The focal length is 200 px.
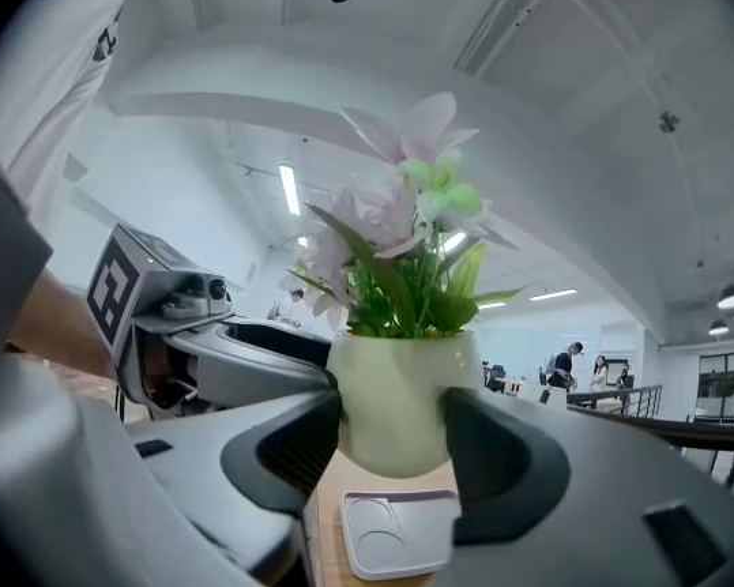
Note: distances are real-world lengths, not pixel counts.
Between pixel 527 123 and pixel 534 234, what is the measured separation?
45.16 inches

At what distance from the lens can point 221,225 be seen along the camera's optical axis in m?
3.70

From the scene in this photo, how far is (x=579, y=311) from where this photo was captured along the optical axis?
3321mm

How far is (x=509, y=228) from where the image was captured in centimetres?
297.2

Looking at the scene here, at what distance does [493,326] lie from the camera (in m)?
5.37

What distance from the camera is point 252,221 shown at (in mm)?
4777

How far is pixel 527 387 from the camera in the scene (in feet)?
1.57

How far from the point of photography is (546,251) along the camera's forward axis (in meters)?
3.15

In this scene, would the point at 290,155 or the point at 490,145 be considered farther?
the point at 290,155

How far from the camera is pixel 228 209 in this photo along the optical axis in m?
3.69

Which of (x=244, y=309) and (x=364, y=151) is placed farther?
(x=244, y=309)

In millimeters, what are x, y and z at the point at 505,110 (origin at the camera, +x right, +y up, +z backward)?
(1145, 1578, -1149)

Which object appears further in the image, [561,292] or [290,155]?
[561,292]

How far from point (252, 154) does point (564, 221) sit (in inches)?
158.09

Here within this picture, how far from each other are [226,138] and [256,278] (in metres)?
4.28

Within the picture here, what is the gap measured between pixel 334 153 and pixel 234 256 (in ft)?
11.54

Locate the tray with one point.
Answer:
(392, 530)

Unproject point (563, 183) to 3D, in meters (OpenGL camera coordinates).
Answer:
(1.634, 0.939, -1.144)
